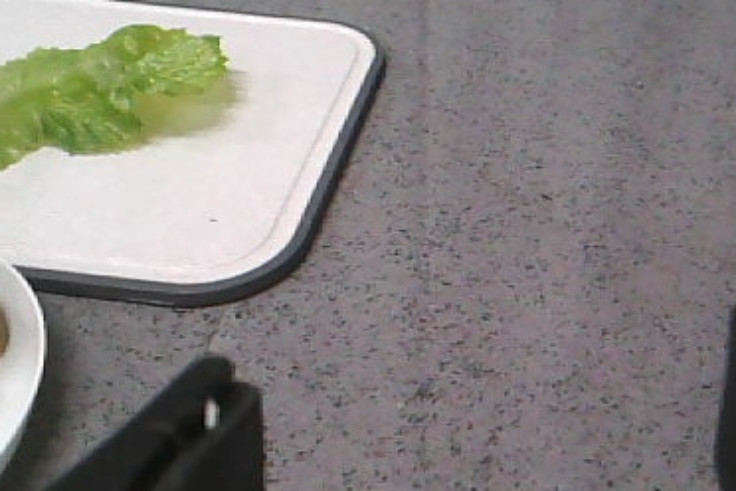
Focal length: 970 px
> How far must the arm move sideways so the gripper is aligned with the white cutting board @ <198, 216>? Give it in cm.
12.2 centimetres to the left, roughly.
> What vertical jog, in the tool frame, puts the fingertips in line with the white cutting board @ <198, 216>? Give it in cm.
The up/down move of the end effector in its own frame that lines it up with the white cutting board @ <198, 216> is 10.4 centimetres down.
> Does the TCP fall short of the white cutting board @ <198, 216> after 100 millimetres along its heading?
Yes
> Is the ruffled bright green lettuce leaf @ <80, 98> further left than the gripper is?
Yes
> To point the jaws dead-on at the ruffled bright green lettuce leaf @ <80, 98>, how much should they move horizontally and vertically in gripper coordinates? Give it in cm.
Shift 19.3 centimetres to the left and 7.0 centimetres down.
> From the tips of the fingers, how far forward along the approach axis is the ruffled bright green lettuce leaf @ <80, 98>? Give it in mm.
Roughly 353 millimetres.
